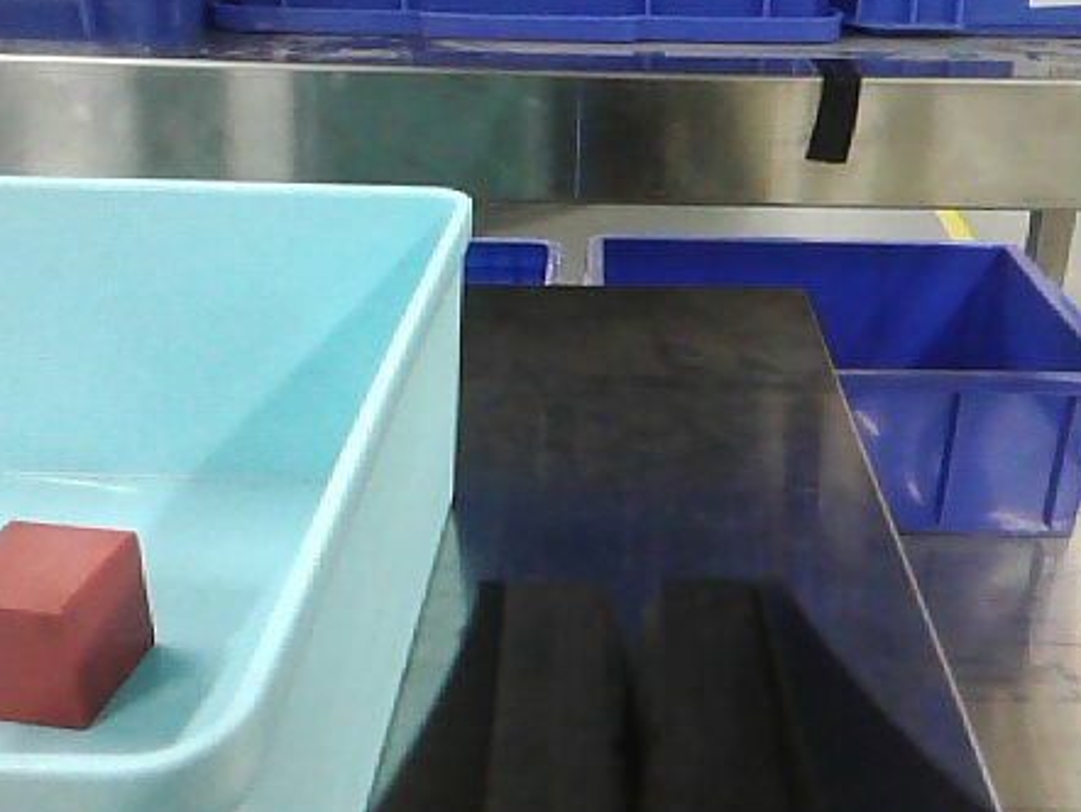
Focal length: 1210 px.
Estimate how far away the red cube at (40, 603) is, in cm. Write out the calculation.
True size ≈ 4.8 cm
Edges: (40, 524), (40, 725)
Apparent size = 725 - 524 = 201 px
Distance = focal length * true size / apparent size = 1210 * 4.8 / 201 = 28.9 cm
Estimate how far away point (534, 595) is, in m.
0.106
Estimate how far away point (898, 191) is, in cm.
53.2
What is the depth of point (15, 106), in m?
0.508
